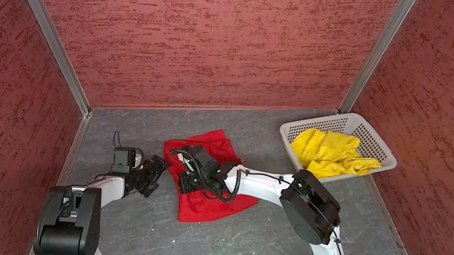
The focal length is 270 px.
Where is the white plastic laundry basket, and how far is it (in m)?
(370, 144), 1.038 m
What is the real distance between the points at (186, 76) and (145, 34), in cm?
23.6
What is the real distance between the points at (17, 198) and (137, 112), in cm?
57.2
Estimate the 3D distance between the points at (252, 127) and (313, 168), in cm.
34.4
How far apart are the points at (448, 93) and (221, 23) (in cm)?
70.3
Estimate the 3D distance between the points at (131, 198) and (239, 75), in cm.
64.9
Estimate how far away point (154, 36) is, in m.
0.986
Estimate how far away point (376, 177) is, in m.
1.063
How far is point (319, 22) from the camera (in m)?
0.953
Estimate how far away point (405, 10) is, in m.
0.902
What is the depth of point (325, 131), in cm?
109.1
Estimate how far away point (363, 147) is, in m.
1.063
